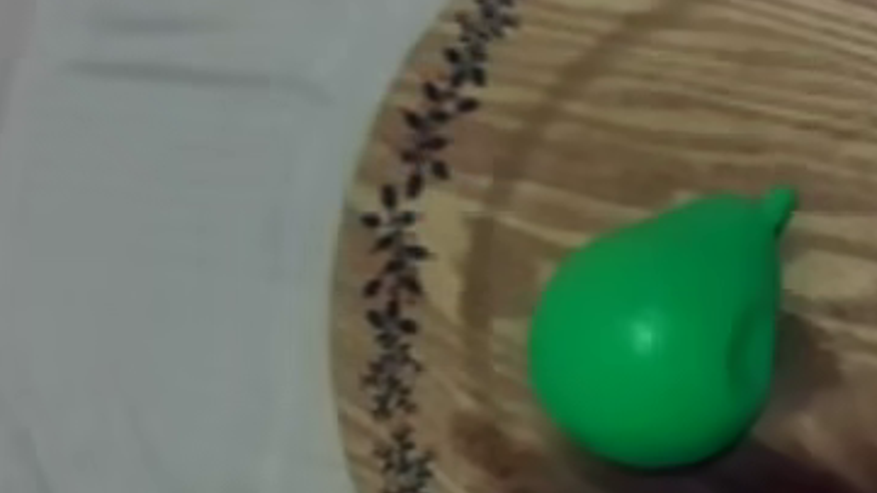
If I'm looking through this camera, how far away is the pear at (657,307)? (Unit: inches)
Its depth is about 10.1 in.
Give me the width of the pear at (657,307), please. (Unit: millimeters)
Something like 70 mm.
